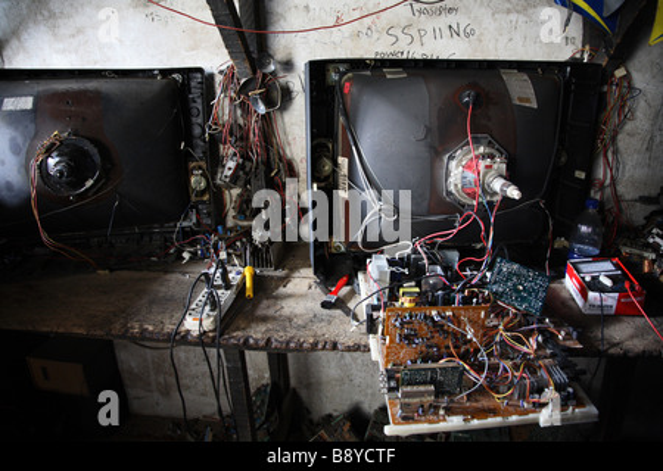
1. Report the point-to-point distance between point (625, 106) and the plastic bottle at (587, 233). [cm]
36.1 cm
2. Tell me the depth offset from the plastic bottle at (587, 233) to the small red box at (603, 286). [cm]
-17.2 cm
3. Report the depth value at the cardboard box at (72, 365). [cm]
141.8 cm
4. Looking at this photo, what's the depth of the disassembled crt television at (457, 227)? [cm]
102.1 cm
